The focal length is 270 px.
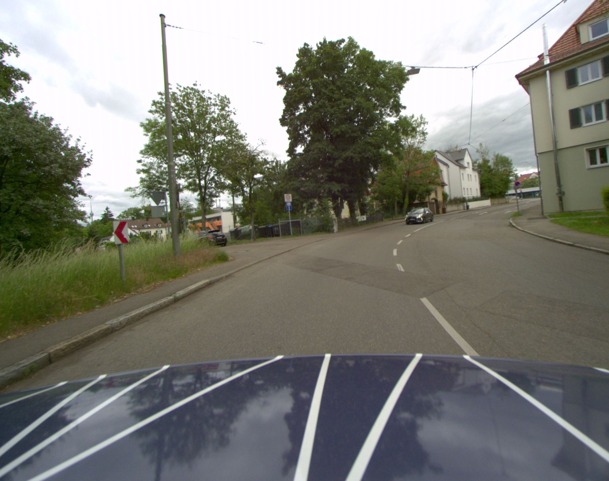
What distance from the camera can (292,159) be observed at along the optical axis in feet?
81.7

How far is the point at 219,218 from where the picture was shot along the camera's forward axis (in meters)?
80.6

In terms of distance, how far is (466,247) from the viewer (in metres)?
11.0

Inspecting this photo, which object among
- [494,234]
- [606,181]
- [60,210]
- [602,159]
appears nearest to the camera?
[60,210]

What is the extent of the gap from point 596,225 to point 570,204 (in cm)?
823

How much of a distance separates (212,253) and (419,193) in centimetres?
3623

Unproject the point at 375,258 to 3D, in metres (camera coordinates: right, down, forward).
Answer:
(2.61, 0.66, 9.58)

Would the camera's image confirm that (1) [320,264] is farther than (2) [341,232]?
No

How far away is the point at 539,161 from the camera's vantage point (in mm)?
18931

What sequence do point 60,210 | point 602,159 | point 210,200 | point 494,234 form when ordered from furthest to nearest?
1. point 210,200
2. point 602,159
3. point 494,234
4. point 60,210

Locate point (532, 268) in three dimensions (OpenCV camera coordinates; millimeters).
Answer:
(6293, 771, 6928)

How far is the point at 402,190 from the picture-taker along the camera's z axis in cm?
3799

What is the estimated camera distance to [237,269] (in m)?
8.79

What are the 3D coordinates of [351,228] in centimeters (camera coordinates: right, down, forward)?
(422, -104, 2326)

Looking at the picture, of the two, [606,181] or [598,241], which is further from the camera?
[606,181]

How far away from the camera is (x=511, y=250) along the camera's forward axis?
959 cm

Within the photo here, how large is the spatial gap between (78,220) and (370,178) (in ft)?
62.2

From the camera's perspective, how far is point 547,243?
10208 mm

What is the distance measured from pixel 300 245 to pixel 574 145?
2084cm

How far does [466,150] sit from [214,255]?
2335 inches

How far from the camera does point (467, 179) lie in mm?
51382

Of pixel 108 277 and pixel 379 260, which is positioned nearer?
pixel 108 277

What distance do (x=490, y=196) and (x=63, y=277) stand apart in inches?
2787
